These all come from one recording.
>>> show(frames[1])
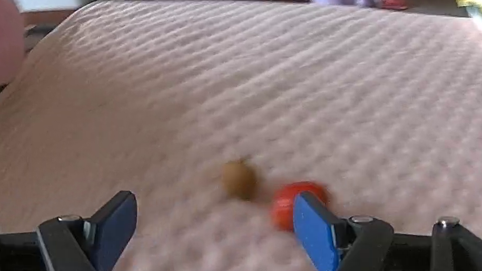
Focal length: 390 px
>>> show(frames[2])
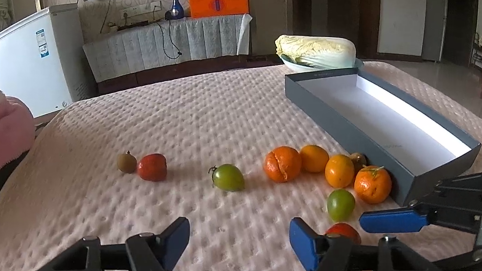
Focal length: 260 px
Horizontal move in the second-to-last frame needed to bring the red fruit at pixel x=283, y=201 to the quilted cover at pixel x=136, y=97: left.
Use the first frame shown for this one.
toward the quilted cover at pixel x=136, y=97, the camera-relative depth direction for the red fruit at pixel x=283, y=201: farther
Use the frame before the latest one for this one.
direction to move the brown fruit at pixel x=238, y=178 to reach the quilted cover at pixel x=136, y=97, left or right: left
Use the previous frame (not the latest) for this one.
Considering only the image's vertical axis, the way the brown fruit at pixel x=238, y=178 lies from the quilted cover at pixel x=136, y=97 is down.
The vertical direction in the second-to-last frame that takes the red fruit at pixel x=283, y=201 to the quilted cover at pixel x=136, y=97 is up.
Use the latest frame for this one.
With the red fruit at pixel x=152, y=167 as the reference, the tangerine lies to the right in the picture.
